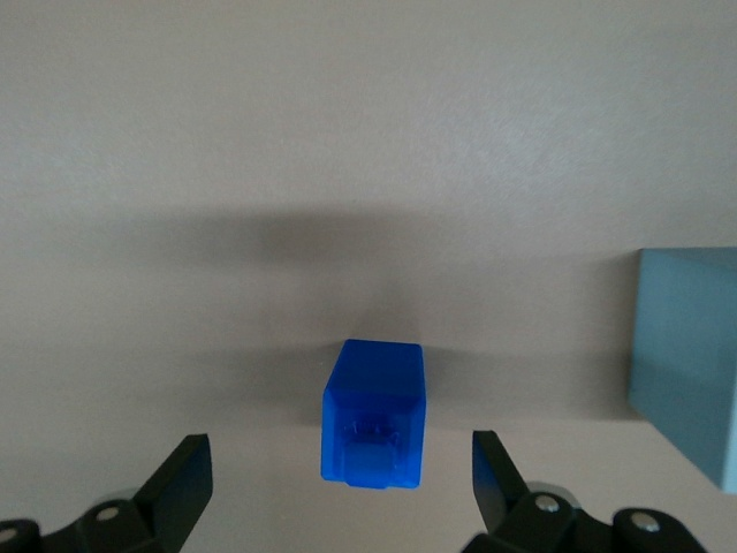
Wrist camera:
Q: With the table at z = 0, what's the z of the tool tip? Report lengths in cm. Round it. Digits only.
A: 11
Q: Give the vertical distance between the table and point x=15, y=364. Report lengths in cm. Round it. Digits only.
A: 0
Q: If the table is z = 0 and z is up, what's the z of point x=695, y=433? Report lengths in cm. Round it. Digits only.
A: 7
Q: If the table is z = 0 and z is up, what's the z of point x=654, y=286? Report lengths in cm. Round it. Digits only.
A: 2
